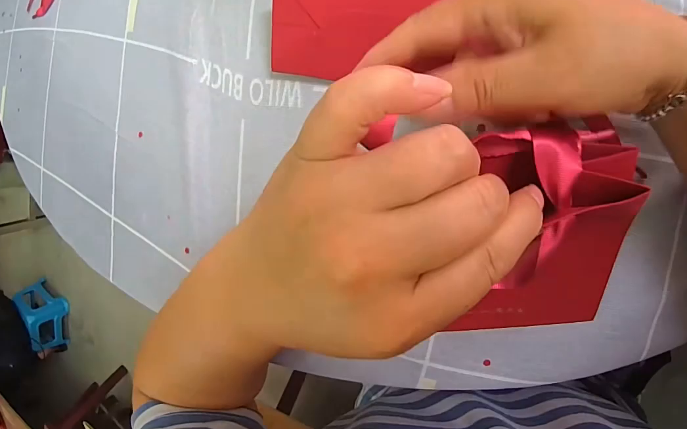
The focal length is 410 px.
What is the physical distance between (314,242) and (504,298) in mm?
132

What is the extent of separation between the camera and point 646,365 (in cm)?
34.7

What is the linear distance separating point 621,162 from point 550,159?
0.106ft

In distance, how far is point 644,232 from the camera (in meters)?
0.206

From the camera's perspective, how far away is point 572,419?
0.206m

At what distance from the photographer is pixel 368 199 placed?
0.114 meters

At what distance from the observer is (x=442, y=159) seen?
11.3 centimetres

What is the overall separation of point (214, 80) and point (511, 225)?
24.5 cm

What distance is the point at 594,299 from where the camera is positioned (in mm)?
205

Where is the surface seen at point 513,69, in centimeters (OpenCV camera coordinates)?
(5.8, -5.1, 12.5)

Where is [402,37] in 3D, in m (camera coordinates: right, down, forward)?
(0.026, -0.081, 0.171)

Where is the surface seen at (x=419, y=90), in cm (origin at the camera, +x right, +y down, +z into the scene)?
(2.1, -3.5, 11.0)

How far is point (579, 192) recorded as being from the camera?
5.60 inches

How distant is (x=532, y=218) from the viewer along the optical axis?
0.435 feet

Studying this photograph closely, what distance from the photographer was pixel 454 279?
120mm
